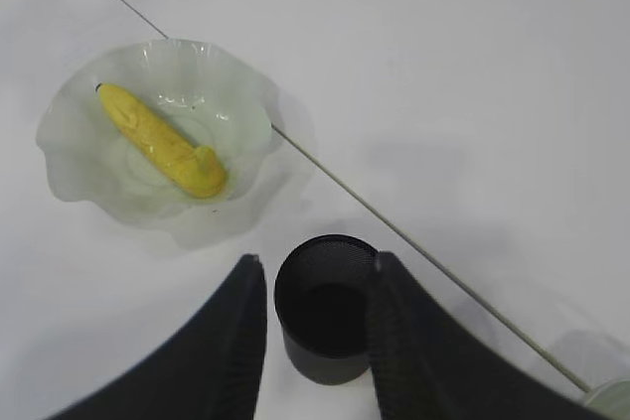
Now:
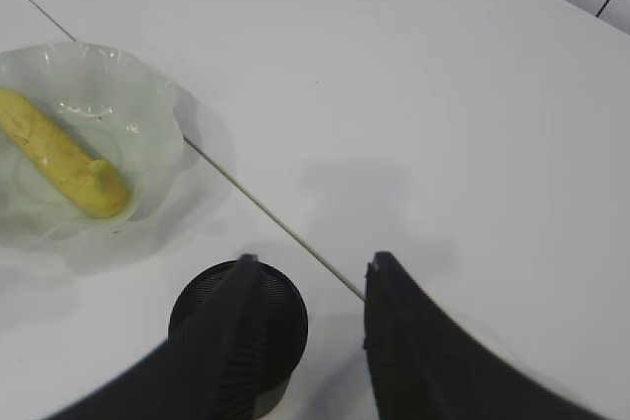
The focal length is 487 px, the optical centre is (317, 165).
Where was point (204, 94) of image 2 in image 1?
[284, 81]
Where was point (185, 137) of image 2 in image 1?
[271, 123]
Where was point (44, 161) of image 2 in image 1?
[150, 148]
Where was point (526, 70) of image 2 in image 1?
[611, 38]
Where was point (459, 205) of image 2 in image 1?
[542, 179]
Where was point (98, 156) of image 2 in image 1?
[196, 143]
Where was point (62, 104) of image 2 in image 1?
[160, 96]
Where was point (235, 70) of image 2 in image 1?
[311, 55]
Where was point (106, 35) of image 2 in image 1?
[193, 29]
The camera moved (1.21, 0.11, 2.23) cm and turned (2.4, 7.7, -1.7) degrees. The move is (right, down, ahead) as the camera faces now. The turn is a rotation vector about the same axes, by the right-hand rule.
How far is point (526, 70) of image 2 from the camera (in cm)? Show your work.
Match in image 1: (611, 38)
Lens distortion: small
Corrected for the turn = (611, 38) rotated by (-2.4, -7.7, 1.7) degrees = (529, 74)
Parallax in y = 74 - 70 = 4 px, too small to triangulate
Depth by eye ≈ 61.2 cm
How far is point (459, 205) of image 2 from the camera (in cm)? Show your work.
Match in image 1: (542, 179)
Lens distortion: small
Corrected for the turn = (542, 179) rotated by (-2.4, -7.7, 1.7) degrees = (466, 204)
Parallax in x = 466 - 459 = 7 px, too small to triangulate
Depth by eye ≈ 47.4 cm
